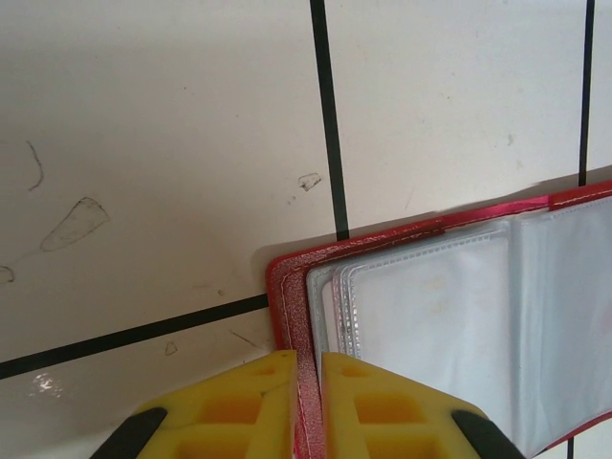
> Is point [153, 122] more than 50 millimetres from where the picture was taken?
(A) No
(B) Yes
B
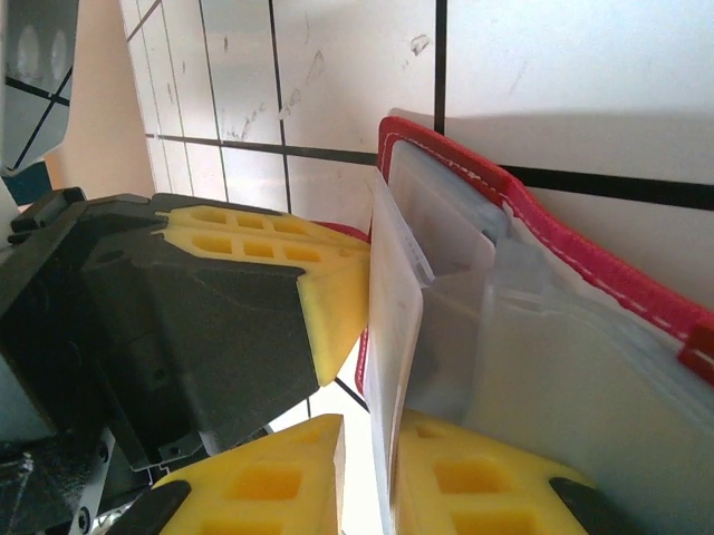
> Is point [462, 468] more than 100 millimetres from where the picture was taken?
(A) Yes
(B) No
B
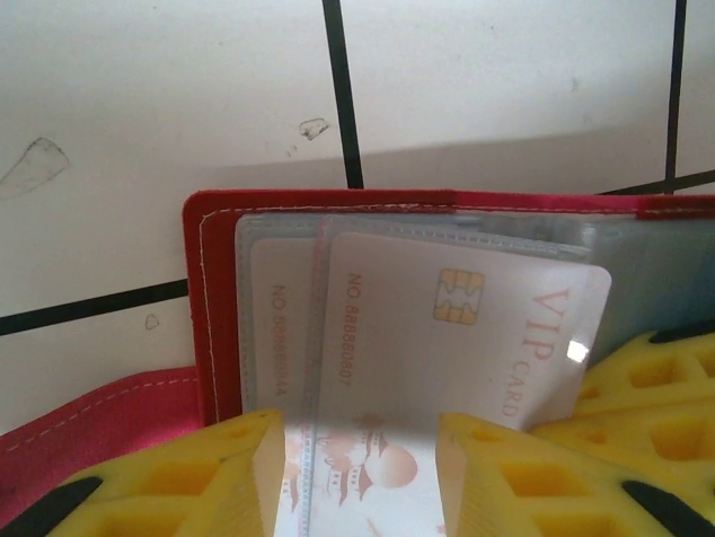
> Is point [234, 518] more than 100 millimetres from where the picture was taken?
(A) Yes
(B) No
B
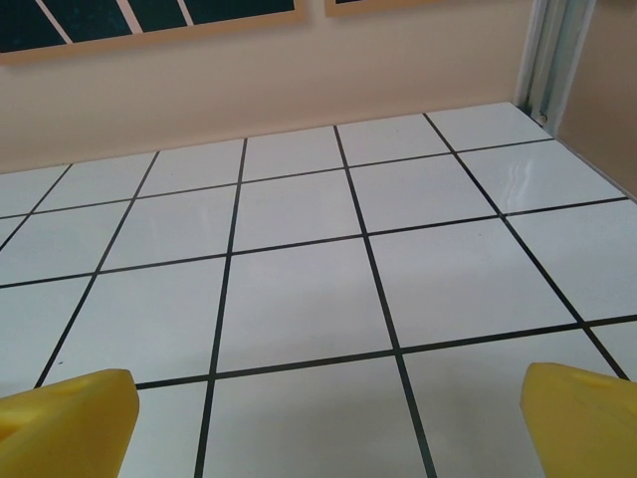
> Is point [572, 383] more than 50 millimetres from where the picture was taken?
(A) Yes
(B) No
A
